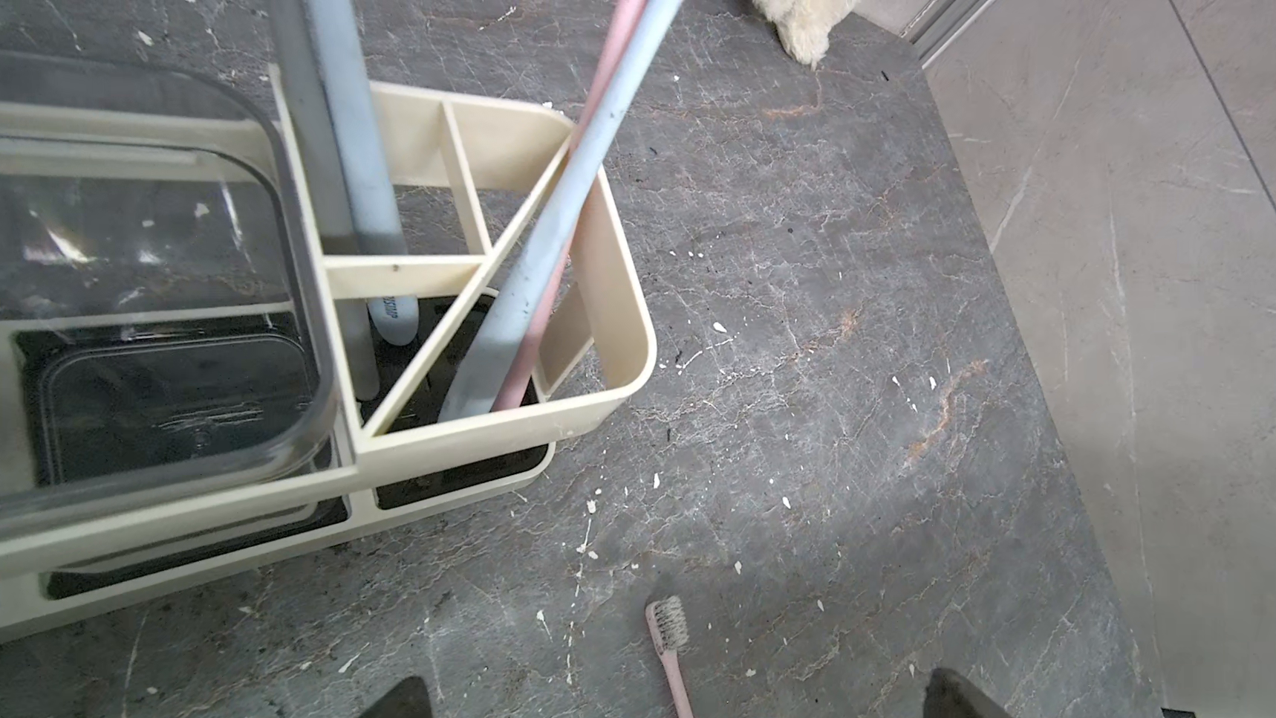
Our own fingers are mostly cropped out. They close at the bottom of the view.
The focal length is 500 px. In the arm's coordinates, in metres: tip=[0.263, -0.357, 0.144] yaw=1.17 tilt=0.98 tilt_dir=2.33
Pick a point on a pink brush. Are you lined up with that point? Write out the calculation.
Pink brush: pixel (663, 614)
Where the gripper would land if lowered straight down: (515, 677)
Gap right in the picture ≈ 0.065 m
Gap up in the picture ≈ 0.023 m
Picture right, in the arm's axes = (cos(yaw), sin(yaw)) = (cos(1.17), sin(1.17)) = (0.390, 0.921)
Picture up, in the arm's axes = (-sin(yaw), cos(yaw)) = (-0.921, 0.390)
Move = gap right × picture right + gap up × picture up = 0.065 × (0.390, 0.921) + 0.023 × (-0.921, 0.390) = (0.004, 0.069) m
Goal = tip + move = (0.263, -0.357) + (0.004, 0.069) = (0.267, -0.288) m
Length of the move = √(0.004² + 0.069²) = 0.069 m
Lined up (within 0.02 m)? 0.069 ≥ 0.02, so no
